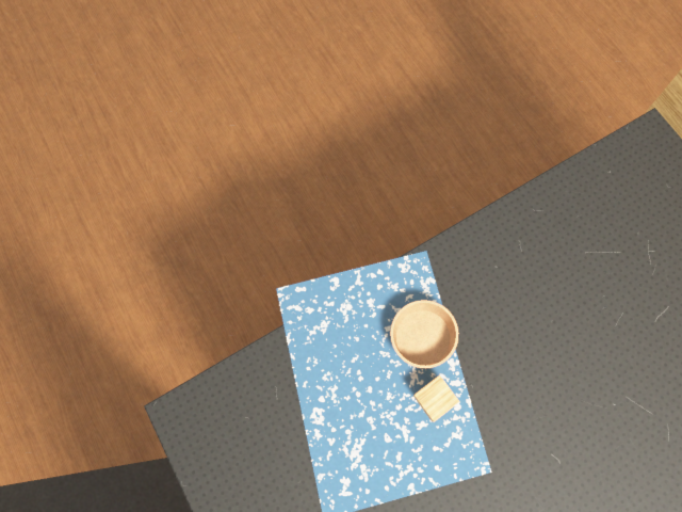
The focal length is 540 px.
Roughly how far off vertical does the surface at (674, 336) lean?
90°
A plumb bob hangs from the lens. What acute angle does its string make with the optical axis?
18°
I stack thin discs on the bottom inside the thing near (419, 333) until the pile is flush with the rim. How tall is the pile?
3.1 cm
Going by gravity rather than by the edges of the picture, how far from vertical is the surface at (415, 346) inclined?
90°
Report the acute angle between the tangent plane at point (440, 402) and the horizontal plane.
0°
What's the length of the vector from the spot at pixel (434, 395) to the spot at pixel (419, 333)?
8.6 cm
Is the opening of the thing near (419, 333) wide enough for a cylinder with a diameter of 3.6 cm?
Yes
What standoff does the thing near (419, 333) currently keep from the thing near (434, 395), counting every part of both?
1.1 cm
